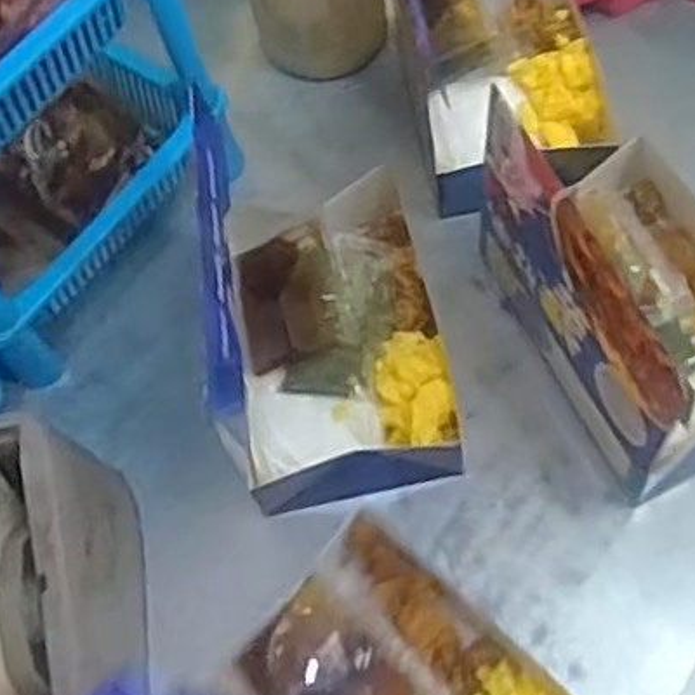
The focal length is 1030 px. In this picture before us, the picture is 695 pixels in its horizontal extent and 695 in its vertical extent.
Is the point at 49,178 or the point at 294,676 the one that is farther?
the point at 49,178

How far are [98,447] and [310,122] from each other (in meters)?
0.245

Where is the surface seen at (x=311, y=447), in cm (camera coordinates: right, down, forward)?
(-1.7, 4.9, 54.1)

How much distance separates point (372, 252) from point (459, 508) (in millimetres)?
148

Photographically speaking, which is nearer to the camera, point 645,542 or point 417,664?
point 417,664

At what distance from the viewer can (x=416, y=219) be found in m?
0.663

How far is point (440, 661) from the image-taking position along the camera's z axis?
1.652 feet

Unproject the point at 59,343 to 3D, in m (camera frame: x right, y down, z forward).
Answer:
(-0.170, -0.005, 0.630)

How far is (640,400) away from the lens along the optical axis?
0.461 m

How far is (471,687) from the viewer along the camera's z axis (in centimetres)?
50.4

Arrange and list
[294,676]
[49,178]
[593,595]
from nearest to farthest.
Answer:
1. [294,676]
2. [593,595]
3. [49,178]

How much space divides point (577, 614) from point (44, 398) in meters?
0.322

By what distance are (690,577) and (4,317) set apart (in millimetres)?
386

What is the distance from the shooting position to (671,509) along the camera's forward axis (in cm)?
54.4

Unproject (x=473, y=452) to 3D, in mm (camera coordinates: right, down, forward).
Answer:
(70, 57, 577)

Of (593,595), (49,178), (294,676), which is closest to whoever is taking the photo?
(294,676)

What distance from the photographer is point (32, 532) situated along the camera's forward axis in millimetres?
493

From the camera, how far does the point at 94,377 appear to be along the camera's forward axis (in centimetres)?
63.3

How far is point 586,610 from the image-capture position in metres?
0.536

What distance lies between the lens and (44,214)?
64.5cm

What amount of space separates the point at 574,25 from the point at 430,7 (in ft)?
0.303
